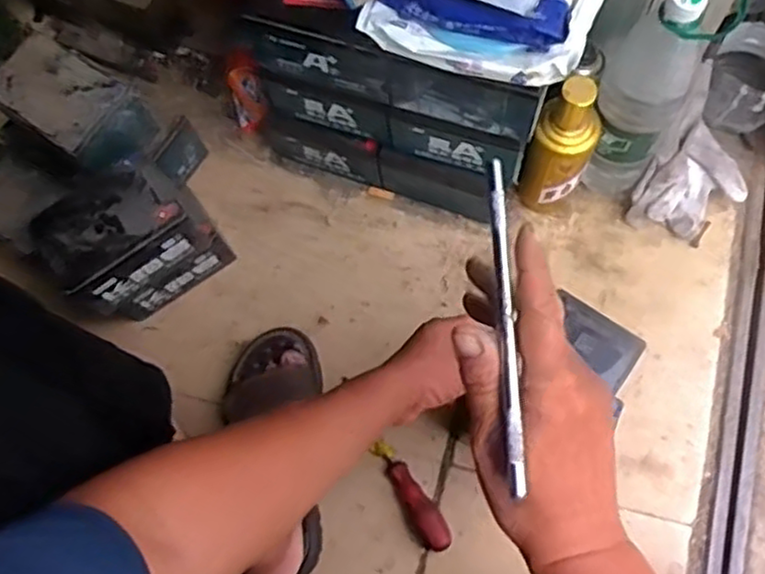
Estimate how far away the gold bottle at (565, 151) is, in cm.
81.0
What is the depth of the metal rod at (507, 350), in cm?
36.9
